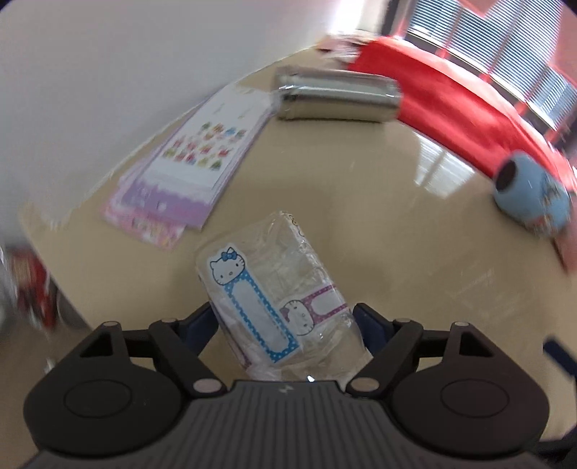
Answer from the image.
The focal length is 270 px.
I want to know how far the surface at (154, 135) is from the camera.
About 25 centimetres.

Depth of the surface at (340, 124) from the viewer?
That's 29 centimetres.

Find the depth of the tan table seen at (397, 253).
Around 21 centimetres.

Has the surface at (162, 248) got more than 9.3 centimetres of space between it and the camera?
yes

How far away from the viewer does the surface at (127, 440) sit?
I'd say 3 centimetres.

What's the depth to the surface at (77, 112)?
Maybe 15 centimetres.

